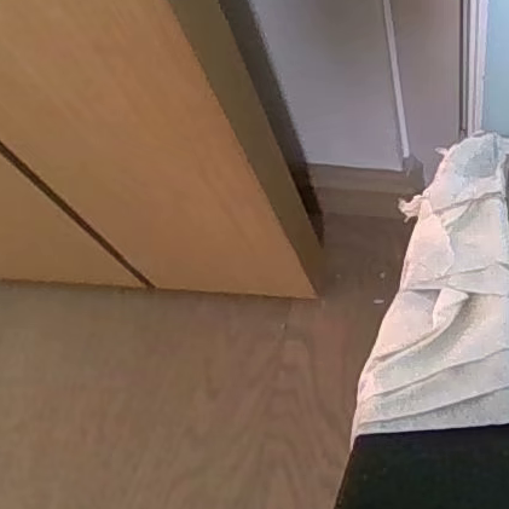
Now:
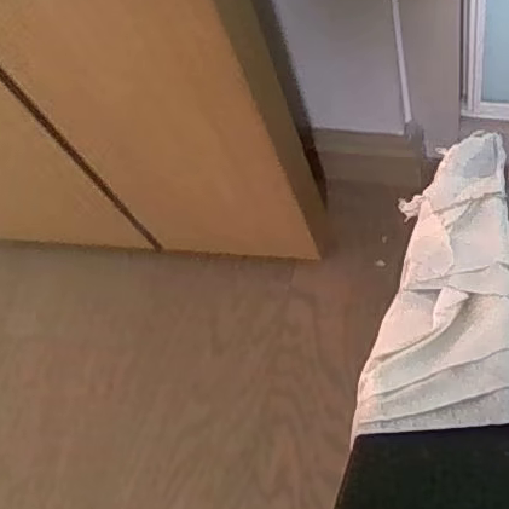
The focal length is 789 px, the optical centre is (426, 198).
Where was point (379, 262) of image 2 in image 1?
[376, 299]
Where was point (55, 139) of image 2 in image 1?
[39, 189]
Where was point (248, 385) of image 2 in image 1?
[243, 428]
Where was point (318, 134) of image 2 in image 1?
[313, 170]
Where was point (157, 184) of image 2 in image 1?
[147, 229]
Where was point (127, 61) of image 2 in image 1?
[111, 117]
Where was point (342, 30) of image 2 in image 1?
[337, 70]
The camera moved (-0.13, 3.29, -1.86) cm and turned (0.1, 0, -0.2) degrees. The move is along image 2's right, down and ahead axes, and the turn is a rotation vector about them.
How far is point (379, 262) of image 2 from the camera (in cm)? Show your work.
Same point in image 1: (376, 299)
Lens distortion: small
With the camera's turn undone = (376, 299) rotated by (-0.1, 0, 0.2) degrees = (376, 300)
Disparity in y = 300 - 262 = 38 px
Pixels from centre = 300 - 198 = 102 px
Depth = (focal length * move down - pixels from centre * move ahead) / disparity = (789 * 3.29 - 102 * (-1.86)) / 38 = (2595.81 - (-189.72)) / 38 = 2785.53 / 38 = 73.3 cm
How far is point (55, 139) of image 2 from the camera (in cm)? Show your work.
Same point in image 1: (39, 189)
Lens distortion: small
With the camera's turn undone = (39, 189) rotated by (-0.1, 0, 0.2) degrees = (39, 189)
Disparity in y = 189 - 139 = 50 px
Pixels from centre = 189 - 198 = -9 px
Depth = (focal length * move down - pixels from centre * move ahead) / disparity = (789 * 3.29 - (-9) * (-1.86)) / 50 = (2595.81 - 16.74) / 50 = 2579.07 / 50 = 51.6 cm
